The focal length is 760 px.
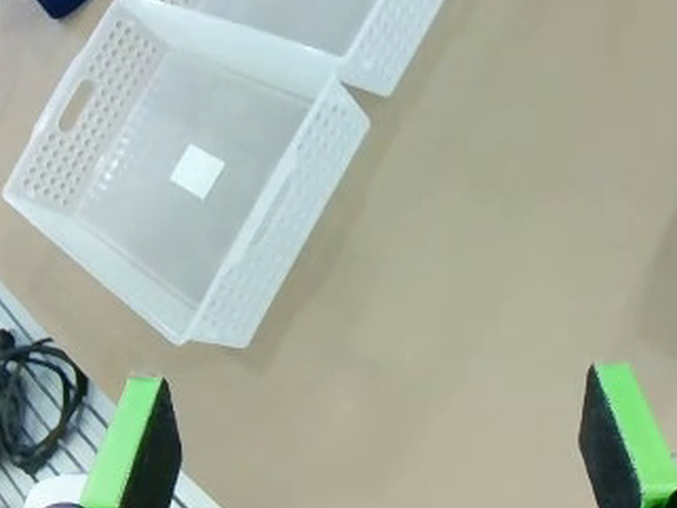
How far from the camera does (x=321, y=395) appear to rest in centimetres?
51.2

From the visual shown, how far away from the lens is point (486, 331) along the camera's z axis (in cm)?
46.6

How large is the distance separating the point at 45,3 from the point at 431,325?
1.942ft

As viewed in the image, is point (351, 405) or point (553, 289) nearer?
point (553, 289)

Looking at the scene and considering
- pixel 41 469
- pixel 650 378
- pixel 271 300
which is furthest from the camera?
pixel 41 469

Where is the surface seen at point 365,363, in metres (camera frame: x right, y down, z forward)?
(0.018, 0.073, 0.502)

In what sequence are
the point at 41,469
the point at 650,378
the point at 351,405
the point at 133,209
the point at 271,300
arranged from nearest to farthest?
the point at 650,378
the point at 351,405
the point at 271,300
the point at 133,209
the point at 41,469

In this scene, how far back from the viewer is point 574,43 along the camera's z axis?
49.1 cm

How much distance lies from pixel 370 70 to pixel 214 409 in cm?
27.1

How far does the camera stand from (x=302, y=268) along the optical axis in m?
0.55

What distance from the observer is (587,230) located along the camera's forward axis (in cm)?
45.0

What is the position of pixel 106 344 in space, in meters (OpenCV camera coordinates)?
(-0.197, 0.079, 0.630)

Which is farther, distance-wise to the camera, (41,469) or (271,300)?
(41,469)

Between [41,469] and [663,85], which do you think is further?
[41,469]

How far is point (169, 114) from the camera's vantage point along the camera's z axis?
2.211 feet

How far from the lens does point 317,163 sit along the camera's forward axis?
20.53 inches

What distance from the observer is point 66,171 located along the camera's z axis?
0.69 meters

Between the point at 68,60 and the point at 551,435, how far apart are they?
25.42 inches

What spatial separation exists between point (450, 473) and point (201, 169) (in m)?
0.33

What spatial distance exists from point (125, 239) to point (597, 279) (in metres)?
0.41

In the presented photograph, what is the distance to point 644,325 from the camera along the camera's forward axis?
0.42 m

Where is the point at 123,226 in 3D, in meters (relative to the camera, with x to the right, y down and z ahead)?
(-0.191, -0.022, 0.662)

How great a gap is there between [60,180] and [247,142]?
202 millimetres
